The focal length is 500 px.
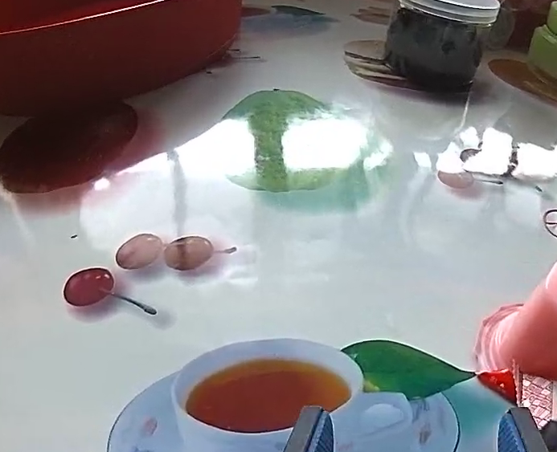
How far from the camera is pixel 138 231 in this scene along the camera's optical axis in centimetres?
20.2

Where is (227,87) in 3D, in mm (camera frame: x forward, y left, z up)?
(287, 33, 82)

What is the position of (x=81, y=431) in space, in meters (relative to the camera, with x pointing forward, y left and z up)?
(0.140, 0.067, -0.061)

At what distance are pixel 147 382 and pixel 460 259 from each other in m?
0.13

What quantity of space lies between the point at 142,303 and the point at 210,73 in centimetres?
17.4

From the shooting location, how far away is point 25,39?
234 mm

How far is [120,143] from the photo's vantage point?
24.7 cm

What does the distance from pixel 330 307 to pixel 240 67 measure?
19.0cm

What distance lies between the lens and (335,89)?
0.29 metres

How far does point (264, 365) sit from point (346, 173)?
0.11 m

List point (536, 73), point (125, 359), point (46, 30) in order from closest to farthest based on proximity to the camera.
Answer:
1. point (125, 359)
2. point (46, 30)
3. point (536, 73)

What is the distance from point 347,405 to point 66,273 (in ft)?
0.40

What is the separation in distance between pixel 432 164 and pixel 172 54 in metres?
0.16

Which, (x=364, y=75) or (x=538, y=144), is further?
(x=364, y=75)

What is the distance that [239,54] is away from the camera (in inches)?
12.70

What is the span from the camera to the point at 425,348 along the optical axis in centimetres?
16.3

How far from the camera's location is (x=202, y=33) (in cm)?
28.7

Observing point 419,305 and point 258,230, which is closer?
point 419,305

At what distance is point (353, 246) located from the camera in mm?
197

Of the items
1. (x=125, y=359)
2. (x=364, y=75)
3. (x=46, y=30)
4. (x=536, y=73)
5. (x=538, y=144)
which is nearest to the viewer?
(x=125, y=359)

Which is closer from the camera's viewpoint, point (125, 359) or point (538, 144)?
point (125, 359)

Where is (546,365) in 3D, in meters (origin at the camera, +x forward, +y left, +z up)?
(0.139, -0.086, -0.045)

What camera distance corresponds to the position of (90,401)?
14.8 cm
